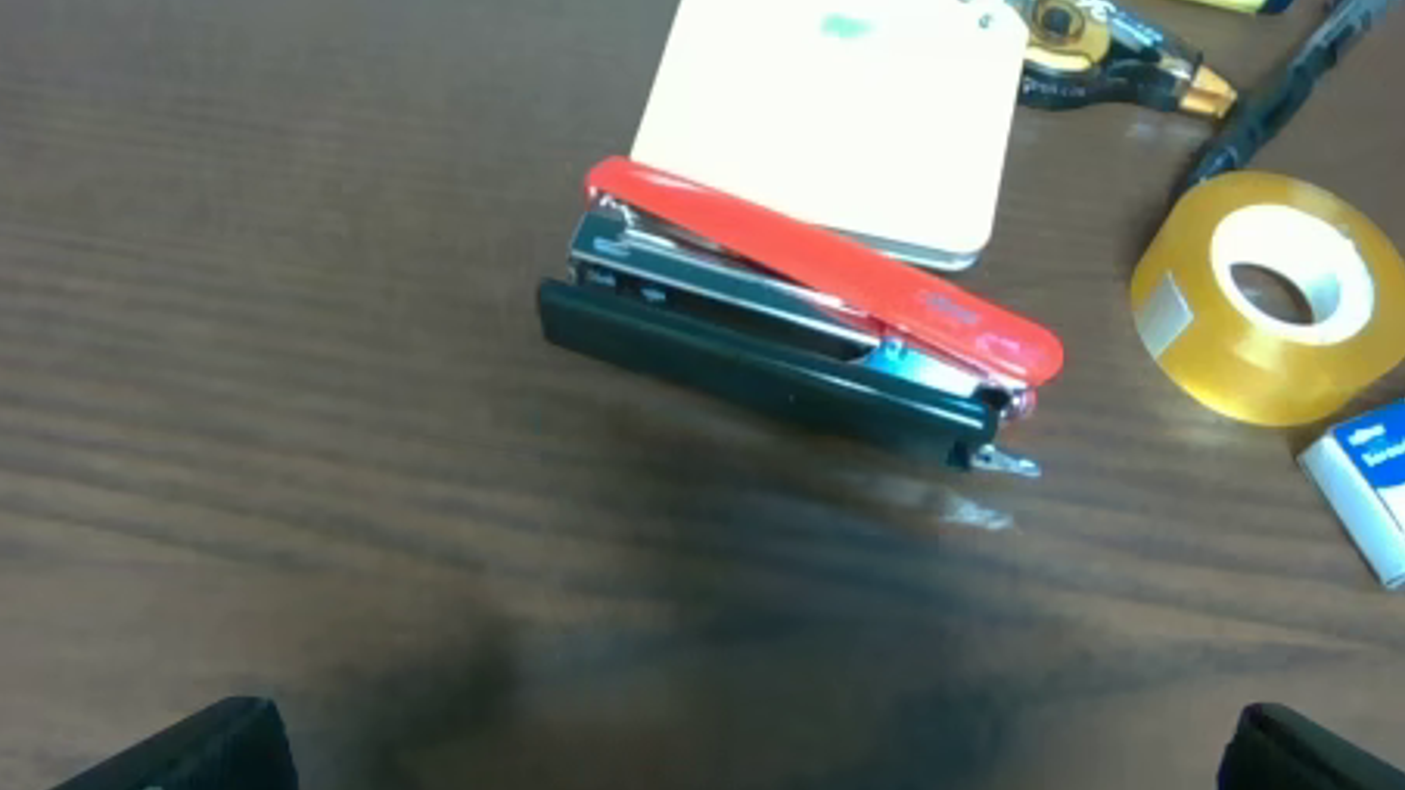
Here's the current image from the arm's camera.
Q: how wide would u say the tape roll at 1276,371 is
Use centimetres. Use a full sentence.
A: Width-wise, the tape roll at 1276,371 comes in at 5.3 centimetres.
